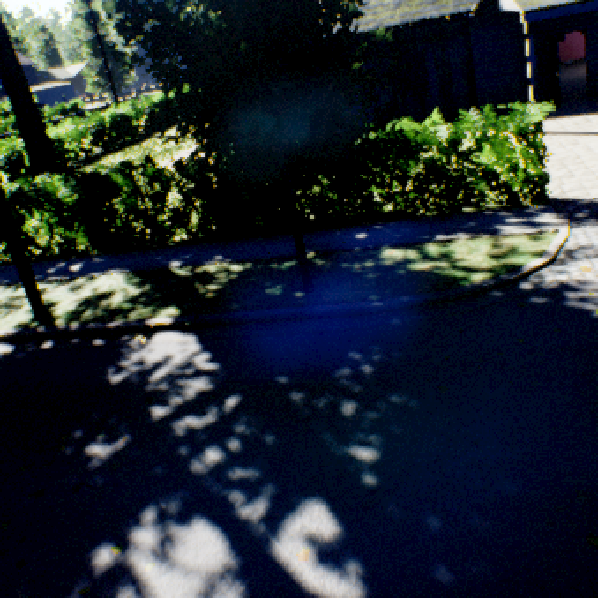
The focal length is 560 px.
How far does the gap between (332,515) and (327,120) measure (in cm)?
483

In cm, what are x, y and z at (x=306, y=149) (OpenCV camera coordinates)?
(10, -223, 804)

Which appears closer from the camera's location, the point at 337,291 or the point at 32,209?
the point at 337,291

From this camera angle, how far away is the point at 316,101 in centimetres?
710

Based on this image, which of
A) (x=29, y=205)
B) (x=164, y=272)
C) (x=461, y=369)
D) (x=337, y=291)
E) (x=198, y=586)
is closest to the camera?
(x=198, y=586)

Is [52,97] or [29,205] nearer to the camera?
[29,205]

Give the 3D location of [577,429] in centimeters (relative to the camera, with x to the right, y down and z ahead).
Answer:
(245, 110, 518)

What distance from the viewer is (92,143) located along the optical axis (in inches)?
1074

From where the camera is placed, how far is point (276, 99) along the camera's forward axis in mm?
7171

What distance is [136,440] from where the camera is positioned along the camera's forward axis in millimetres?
6395

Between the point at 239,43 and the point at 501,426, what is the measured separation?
4757 mm

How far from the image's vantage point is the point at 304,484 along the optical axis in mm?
5328

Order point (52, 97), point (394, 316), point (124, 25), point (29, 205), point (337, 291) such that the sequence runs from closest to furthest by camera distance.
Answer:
point (124, 25) < point (394, 316) < point (337, 291) < point (29, 205) < point (52, 97)

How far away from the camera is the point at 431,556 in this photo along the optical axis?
444cm

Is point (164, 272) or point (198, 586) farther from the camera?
point (164, 272)

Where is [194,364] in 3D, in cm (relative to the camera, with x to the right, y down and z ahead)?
(-134, 78, 757)

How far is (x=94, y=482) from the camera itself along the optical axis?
5930 mm

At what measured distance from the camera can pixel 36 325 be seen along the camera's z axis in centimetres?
945

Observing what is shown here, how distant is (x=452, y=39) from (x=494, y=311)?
14000 millimetres

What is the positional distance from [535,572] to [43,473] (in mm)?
4688

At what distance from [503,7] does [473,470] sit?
15833 millimetres

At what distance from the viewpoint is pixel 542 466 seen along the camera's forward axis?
492cm

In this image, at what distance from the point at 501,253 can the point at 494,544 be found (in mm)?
4945
